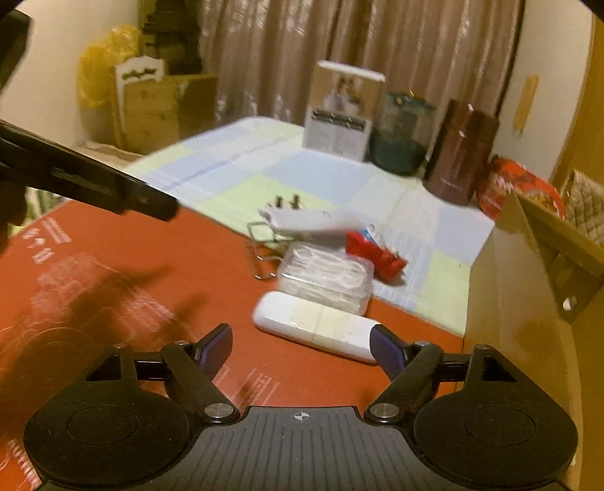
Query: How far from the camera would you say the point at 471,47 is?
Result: The camera is 84.8cm from the point at 471,47.
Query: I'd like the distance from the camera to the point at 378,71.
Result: 114.7cm or so.
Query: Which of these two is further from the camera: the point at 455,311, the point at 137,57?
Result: It's the point at 137,57.
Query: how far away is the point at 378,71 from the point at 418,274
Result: Close to 129.8cm.
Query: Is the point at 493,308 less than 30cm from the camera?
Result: Yes.
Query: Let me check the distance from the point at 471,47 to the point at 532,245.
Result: The distance is about 134.3cm.
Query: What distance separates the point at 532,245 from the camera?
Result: Roughly 16.3cm.
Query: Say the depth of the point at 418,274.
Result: Looks like 30.9cm.
